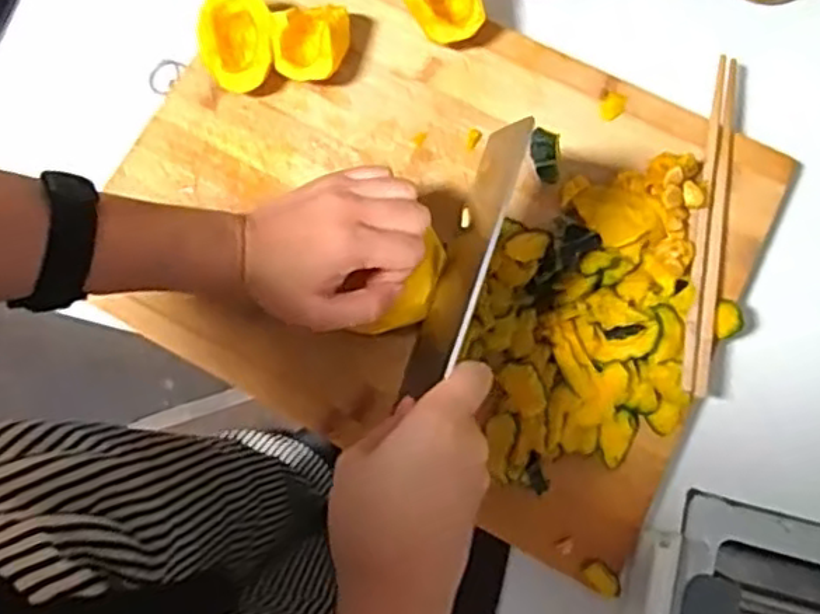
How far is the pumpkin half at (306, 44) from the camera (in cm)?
56.0
